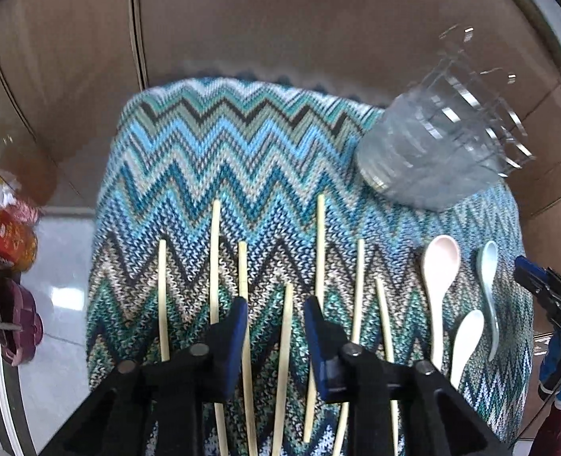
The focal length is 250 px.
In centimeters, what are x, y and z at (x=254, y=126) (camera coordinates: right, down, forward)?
(-2.4, -9.6, 21.7)

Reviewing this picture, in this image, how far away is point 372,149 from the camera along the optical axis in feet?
0.635

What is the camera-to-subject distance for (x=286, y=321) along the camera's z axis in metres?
0.156

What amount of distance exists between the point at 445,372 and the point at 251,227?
0.752 feet

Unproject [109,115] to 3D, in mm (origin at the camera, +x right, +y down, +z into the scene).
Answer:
(-246, -168, 263)

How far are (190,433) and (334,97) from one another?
317 mm

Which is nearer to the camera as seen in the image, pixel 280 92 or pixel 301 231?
pixel 301 231

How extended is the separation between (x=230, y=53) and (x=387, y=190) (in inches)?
8.57

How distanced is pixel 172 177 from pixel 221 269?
0.268 ft

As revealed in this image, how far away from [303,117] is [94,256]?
227 mm

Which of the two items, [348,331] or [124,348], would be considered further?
[348,331]

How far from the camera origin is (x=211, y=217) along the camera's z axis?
0.174 meters

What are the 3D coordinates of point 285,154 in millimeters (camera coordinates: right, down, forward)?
(4, -65, 211)

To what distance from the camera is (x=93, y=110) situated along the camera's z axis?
0.806 ft

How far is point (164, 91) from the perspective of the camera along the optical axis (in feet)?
0.697

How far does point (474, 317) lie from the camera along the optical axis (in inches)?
6.96

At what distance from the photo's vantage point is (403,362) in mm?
164

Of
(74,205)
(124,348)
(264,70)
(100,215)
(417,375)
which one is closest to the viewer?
(417,375)

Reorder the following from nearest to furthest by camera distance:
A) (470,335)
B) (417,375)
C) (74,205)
(417,375) → (470,335) → (74,205)

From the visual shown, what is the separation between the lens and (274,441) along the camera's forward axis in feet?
0.397

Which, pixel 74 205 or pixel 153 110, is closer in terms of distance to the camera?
pixel 153 110

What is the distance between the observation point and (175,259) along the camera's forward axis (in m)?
0.156

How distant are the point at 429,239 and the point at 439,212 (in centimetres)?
4.5
